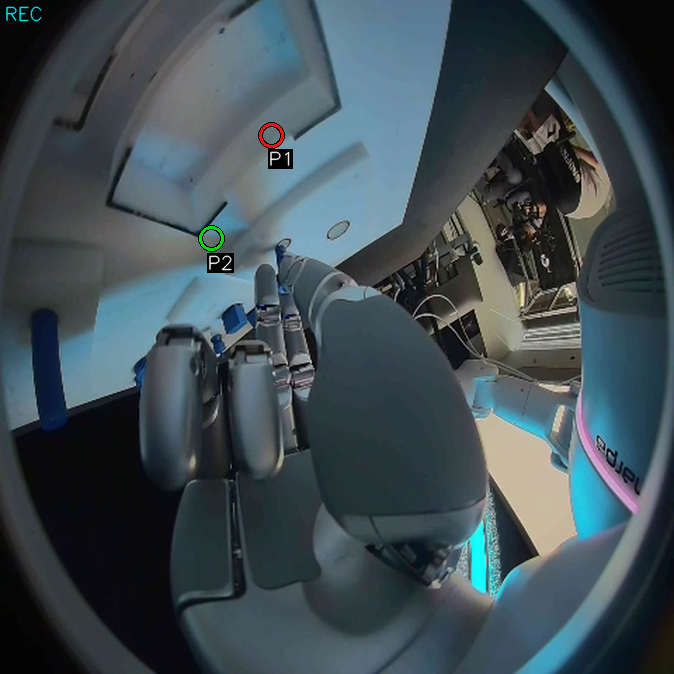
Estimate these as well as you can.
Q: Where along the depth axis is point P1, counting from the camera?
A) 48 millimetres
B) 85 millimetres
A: A) 48 millimetres
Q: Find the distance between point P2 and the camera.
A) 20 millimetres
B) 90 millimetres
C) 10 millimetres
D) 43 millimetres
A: B) 90 millimetres
